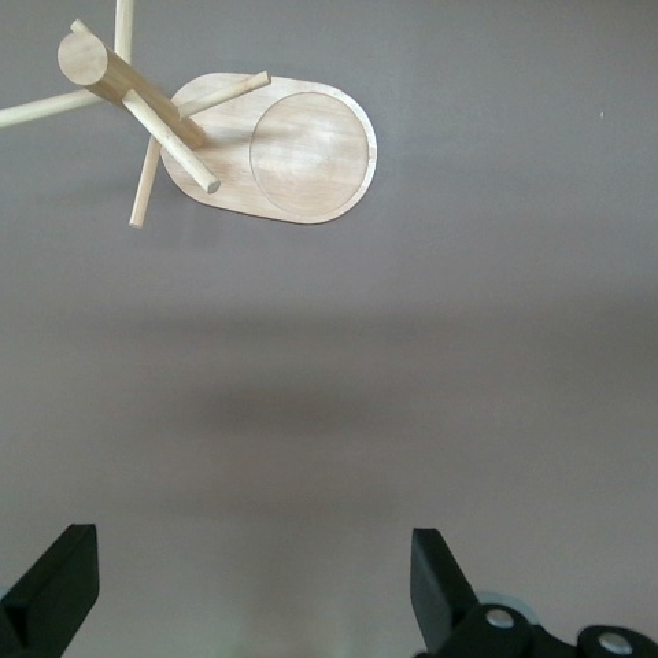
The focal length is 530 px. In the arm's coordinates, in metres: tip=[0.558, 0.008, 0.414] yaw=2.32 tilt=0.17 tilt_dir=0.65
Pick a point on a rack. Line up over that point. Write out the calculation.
Rack: at (259, 144)
Going straight down, the gripper lands at: (287, 292)
Offset right in the image ≈ -0.024 m
Offset up in the image ≈ 0.151 m
Image right, in the arm's axes = (cos(yaw), sin(yaw)) = (cos(2.32), sin(2.32)) = (-0.681, 0.732)
Image up, in the arm's axes = (-sin(yaw), cos(yaw)) = (-0.732, -0.681)
Move = offset right × image right + offset up × image up = -0.024 × (-0.681, 0.732) + 0.151 × (-0.732, -0.681) = (-0.094, -0.120) m
New position = tip + move = (0.558, 0.008) + (-0.094, -0.120) = (0.464, -0.112) m
Length of the move = √((-0.094)² + (-0.120)²) = 0.152 m
Lined up to begin with (within 0.02 m)? 0.152 ≥ 0.02, so no
